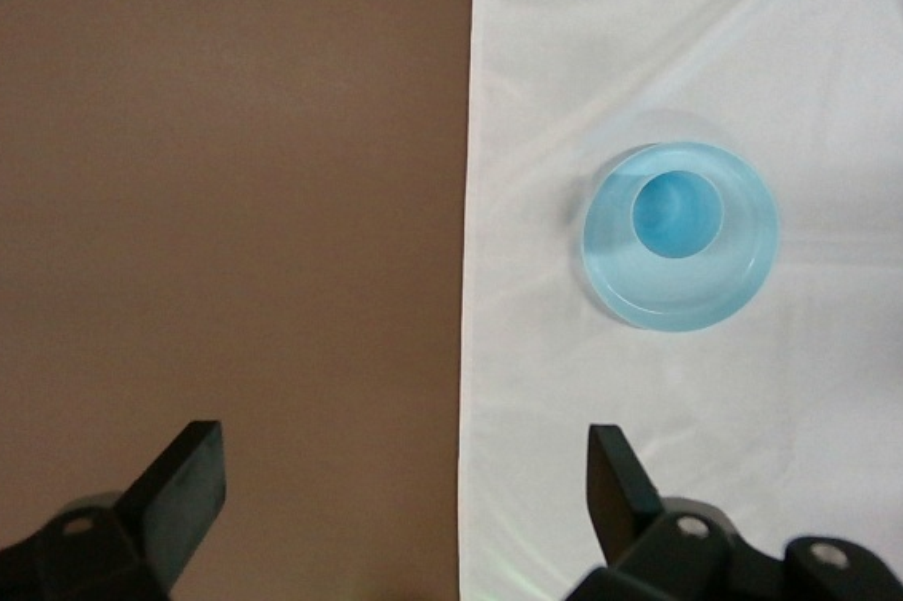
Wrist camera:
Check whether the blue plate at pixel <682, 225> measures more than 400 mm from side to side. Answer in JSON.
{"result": false}
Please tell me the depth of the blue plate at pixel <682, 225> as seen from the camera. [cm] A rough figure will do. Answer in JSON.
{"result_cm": 58}
